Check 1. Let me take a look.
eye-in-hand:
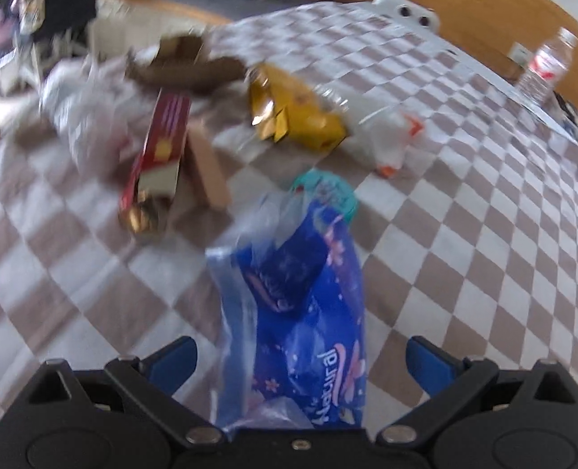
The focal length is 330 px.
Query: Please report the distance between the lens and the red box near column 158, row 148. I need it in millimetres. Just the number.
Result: 175
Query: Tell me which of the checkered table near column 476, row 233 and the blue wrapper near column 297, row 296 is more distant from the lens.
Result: checkered table
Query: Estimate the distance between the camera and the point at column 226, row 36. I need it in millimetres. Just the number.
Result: 384
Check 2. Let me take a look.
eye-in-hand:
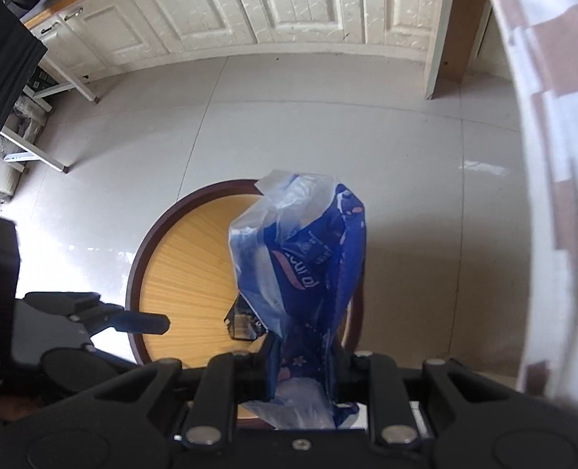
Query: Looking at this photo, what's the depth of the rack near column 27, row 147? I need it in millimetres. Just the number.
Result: 904
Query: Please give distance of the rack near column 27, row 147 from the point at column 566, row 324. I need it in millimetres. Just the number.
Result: 1371
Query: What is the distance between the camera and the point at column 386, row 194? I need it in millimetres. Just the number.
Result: 813
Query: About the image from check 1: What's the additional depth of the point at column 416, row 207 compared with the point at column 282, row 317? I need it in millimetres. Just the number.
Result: 125
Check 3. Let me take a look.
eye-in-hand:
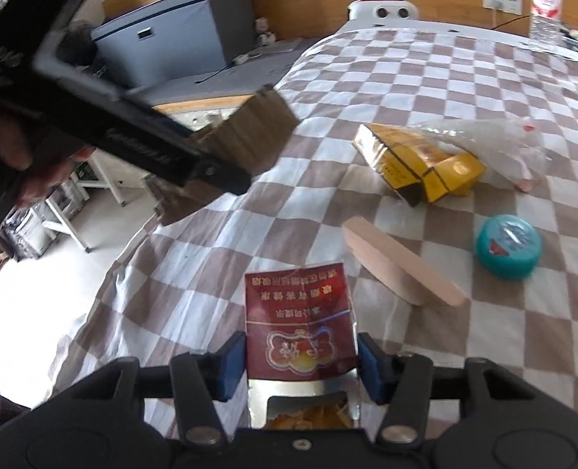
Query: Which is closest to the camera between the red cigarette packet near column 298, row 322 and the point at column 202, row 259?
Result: red cigarette packet near column 298, row 322
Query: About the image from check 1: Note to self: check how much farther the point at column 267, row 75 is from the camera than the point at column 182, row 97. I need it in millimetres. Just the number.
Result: 74
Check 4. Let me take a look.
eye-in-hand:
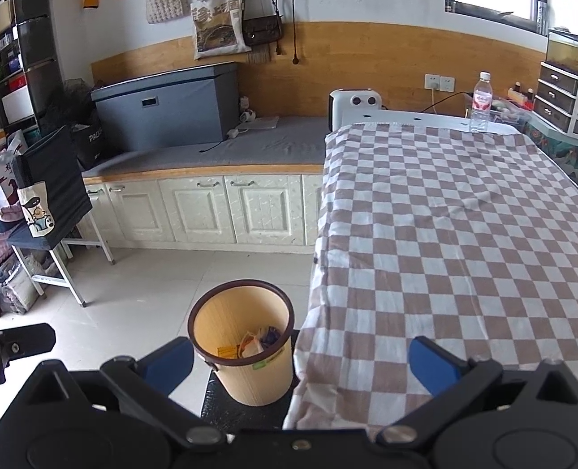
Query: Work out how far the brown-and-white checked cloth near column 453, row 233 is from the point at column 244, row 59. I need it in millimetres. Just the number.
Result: 1539
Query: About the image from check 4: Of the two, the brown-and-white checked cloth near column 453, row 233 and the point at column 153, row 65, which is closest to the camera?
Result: brown-and-white checked cloth near column 453, row 233
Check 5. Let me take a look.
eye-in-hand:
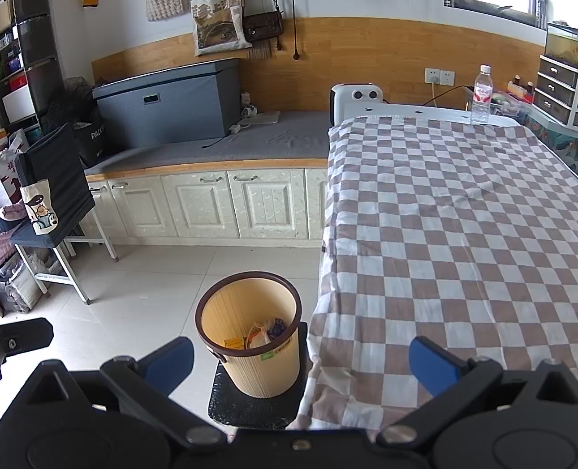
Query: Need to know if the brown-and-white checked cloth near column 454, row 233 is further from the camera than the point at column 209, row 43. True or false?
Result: false
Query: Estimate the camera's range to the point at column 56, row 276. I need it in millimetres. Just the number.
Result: 1426
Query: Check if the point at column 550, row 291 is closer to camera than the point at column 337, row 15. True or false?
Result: true
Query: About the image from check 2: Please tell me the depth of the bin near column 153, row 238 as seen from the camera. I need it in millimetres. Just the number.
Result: 341
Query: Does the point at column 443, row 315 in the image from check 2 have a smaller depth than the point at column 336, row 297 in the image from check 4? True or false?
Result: false
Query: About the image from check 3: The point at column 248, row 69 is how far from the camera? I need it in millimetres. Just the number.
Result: 1174
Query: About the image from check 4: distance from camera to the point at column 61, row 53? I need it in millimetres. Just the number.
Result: 1432
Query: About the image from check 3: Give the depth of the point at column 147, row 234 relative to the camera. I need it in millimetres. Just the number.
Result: 280
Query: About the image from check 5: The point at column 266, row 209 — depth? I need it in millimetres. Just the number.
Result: 1551
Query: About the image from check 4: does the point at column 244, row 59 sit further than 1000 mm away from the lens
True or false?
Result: true
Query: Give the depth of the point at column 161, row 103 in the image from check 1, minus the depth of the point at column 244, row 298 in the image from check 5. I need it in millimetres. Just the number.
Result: -662
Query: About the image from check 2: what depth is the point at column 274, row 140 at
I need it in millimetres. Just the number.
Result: 923
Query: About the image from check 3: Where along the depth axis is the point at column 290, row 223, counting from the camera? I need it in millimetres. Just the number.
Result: 254
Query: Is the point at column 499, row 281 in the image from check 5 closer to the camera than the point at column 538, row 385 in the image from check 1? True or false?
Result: false
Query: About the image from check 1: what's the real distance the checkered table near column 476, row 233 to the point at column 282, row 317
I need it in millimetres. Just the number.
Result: 221
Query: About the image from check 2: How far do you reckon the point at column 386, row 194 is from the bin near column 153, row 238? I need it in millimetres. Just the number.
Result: 621
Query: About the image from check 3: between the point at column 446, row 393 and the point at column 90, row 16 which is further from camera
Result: point at column 90, row 16
